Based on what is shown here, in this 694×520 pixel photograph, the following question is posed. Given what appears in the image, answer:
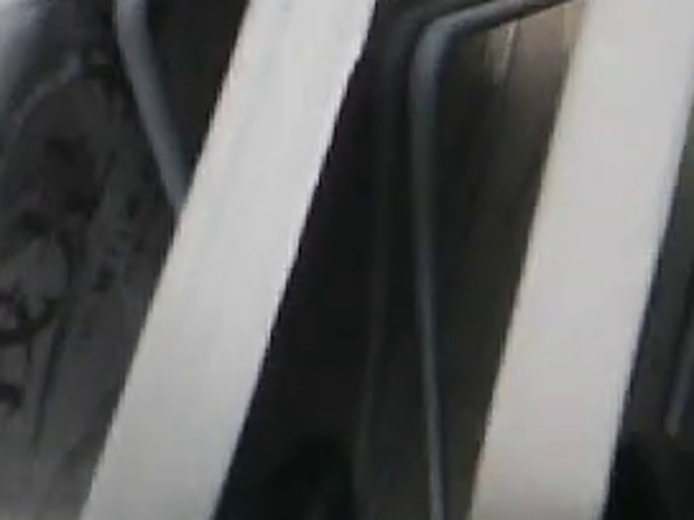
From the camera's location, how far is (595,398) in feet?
0.335

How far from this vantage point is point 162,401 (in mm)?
109

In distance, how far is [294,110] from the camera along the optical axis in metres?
0.114

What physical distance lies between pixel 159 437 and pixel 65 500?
0.076 m

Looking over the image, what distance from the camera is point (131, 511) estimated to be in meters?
0.107

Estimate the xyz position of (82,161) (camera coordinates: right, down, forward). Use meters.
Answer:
(-0.032, -0.012, 0.160)

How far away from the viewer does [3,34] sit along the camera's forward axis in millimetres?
140

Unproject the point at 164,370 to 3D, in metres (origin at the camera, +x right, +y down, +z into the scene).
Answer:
(-0.015, 0.009, 0.110)

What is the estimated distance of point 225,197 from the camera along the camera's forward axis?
0.113 metres

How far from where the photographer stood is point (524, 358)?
0.343 feet

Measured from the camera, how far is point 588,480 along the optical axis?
0.101 meters

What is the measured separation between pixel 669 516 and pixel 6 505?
96 mm

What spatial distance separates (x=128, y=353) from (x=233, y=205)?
7.7 centimetres

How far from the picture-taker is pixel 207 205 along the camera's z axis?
0.371 ft

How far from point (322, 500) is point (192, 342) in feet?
0.060

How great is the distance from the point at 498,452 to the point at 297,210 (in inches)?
1.08

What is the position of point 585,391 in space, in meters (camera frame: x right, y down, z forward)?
(0.020, 0.011, 0.102)
